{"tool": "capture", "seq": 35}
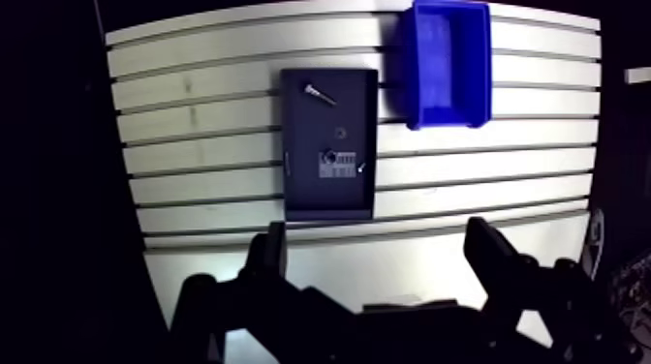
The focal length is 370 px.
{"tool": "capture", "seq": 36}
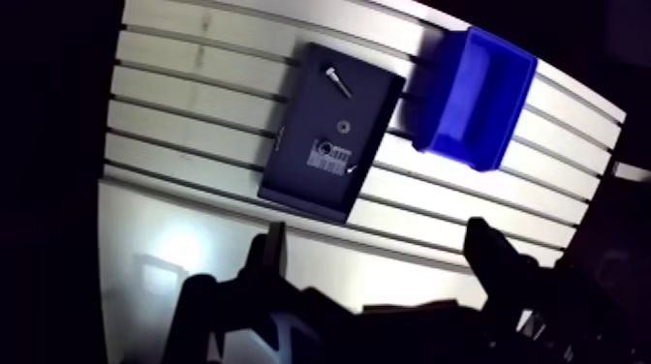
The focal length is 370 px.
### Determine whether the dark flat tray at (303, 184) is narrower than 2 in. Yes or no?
No

